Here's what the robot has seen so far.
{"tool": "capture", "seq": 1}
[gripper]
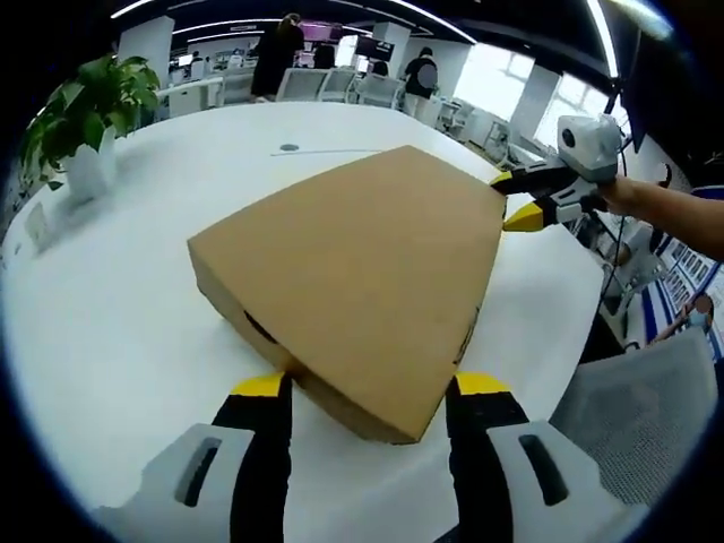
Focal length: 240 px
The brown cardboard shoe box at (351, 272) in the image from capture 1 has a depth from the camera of 11.8 centimetres.
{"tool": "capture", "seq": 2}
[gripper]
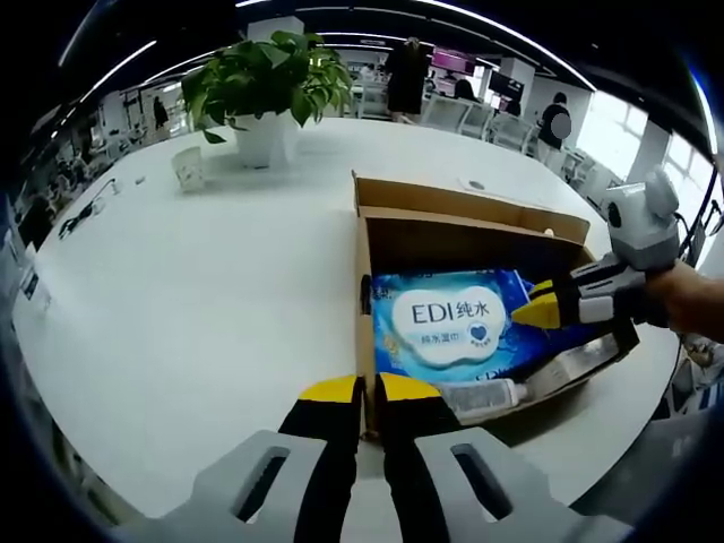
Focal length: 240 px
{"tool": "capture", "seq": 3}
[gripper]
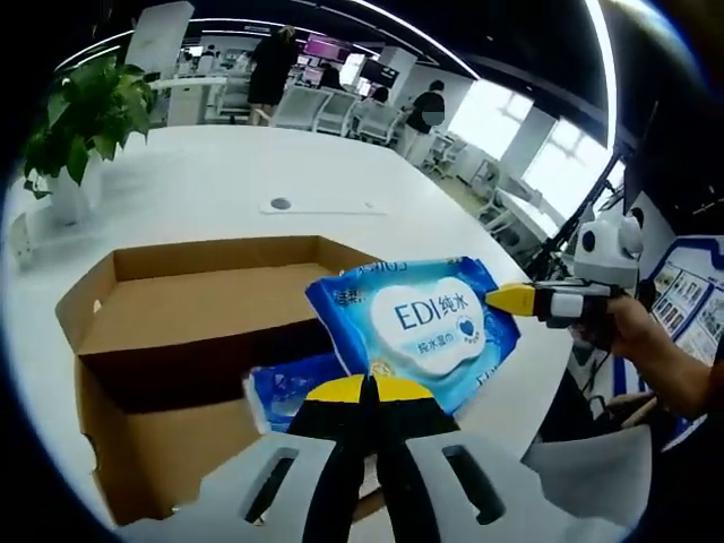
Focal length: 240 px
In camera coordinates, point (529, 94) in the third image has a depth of 324.7 centimetres.
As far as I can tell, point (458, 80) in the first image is 401.1 centimetres from the camera.
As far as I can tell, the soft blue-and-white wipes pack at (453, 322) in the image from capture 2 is 19.5 centimetres from the camera.
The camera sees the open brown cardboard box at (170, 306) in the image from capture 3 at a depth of 16.0 centimetres.
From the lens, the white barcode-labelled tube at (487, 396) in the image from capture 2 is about 13.6 centimetres away.
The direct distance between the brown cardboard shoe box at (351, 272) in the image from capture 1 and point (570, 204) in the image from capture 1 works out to 22.8 centimetres.
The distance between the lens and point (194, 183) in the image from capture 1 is 28.6 centimetres.
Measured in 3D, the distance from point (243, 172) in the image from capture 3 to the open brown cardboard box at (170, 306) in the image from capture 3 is 40.8 centimetres.
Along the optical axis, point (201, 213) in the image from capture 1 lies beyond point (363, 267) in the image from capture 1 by 12.7 centimetres.
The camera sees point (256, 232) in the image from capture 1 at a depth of 12.2 centimetres.
